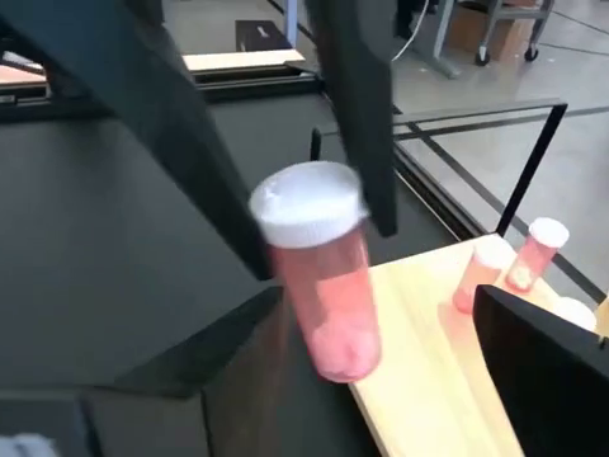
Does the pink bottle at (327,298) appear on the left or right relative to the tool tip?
Hmm, left.
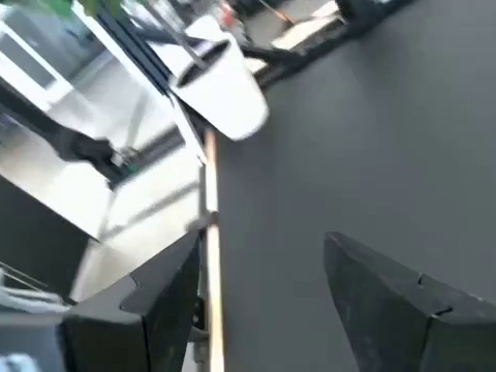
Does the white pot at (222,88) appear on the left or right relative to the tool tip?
Hmm, left.
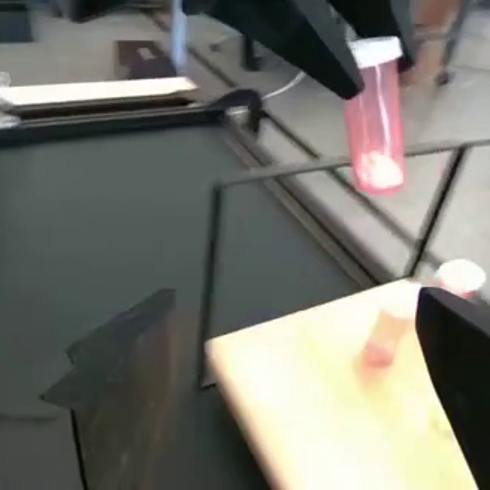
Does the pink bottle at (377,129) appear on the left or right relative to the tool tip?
Hmm, right.
